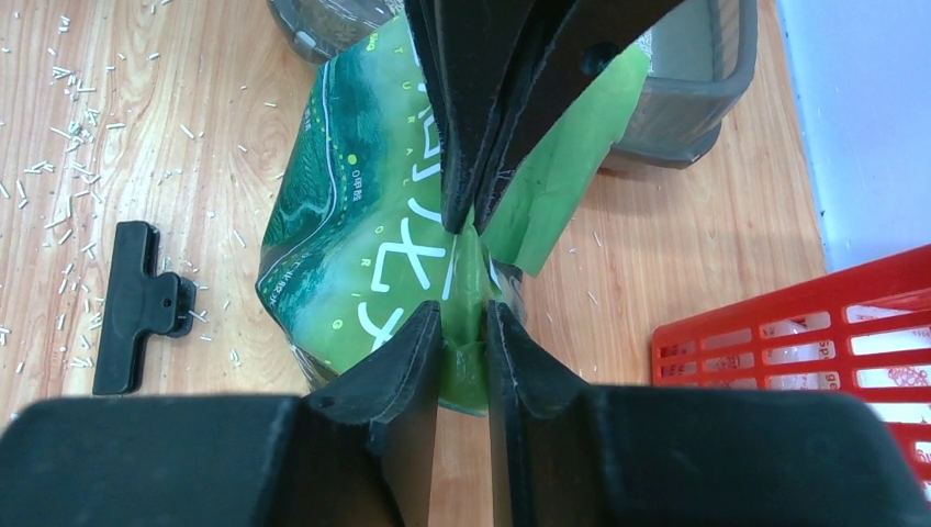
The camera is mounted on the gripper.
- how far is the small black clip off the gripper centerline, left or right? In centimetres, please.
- left: 17.3 centimeters
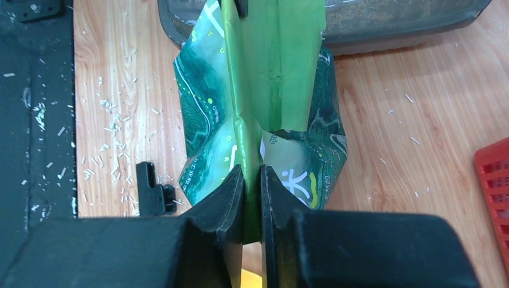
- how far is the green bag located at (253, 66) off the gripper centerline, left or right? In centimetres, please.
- right: 0.7 centimeters
